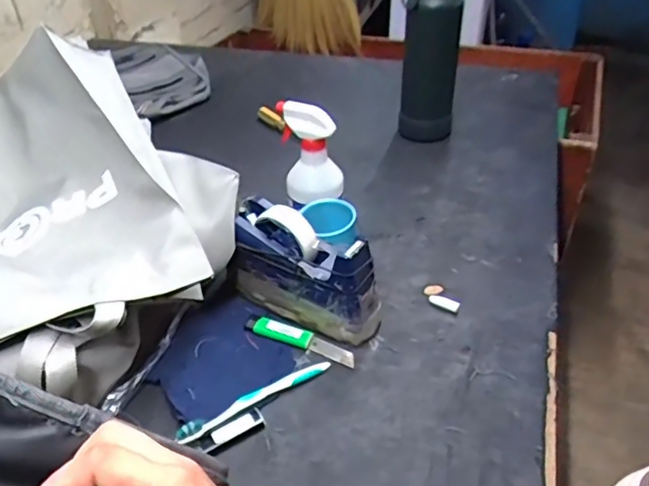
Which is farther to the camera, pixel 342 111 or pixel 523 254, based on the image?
pixel 342 111

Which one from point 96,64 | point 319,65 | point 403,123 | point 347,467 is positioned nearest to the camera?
point 347,467

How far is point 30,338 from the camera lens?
19.76 inches

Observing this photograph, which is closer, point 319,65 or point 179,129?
point 179,129

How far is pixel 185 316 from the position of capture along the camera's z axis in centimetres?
63.5

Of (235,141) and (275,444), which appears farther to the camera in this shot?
(235,141)

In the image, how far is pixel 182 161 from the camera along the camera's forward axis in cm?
68.9

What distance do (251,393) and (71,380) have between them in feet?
0.584

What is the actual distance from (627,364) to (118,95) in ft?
5.114

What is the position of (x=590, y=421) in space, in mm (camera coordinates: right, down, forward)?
(670, 451, 1460)

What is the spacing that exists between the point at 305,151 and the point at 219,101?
50.7cm

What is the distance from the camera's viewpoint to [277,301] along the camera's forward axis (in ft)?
2.188

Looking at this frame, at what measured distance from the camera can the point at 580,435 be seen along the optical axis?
1.406 metres

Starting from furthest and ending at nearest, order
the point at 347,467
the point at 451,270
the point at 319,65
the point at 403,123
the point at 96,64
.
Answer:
the point at 319,65, the point at 403,123, the point at 451,270, the point at 96,64, the point at 347,467

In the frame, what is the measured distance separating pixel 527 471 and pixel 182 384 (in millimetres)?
347

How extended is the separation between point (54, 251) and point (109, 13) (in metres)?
1.171

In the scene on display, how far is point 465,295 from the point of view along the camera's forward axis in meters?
0.694

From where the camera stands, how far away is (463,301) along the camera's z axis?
68.4 cm

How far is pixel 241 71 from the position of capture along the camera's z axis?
121.2cm

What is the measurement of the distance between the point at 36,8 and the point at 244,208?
3.455ft

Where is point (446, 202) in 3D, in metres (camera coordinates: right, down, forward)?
(0.185, -0.061, 0.862)

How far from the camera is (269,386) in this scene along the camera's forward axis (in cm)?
58.4

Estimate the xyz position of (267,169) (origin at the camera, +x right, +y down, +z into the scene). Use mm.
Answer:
(-102, -131, 986)
